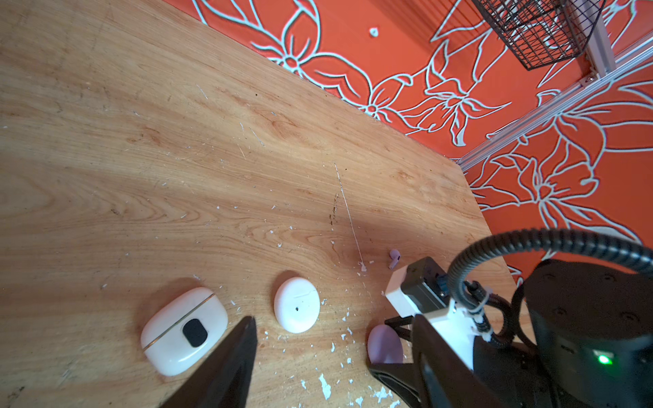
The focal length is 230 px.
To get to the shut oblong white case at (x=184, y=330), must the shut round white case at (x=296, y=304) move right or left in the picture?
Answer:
left
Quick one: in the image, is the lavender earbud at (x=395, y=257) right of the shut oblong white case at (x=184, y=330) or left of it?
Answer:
right
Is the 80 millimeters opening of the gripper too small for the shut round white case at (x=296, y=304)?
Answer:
no
